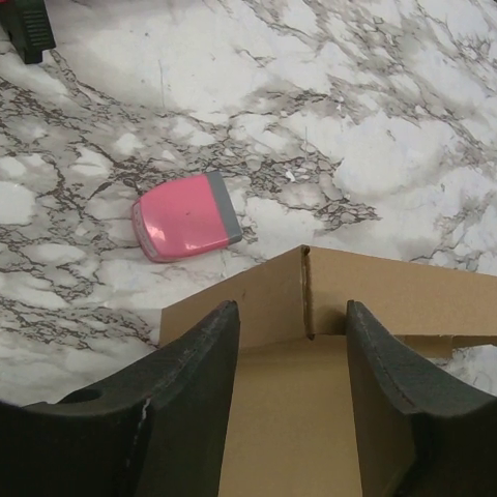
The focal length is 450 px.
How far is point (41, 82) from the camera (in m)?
0.227
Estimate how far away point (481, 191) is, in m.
0.482
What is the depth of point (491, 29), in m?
0.572
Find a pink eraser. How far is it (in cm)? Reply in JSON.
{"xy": [183, 214], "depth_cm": 24.0}
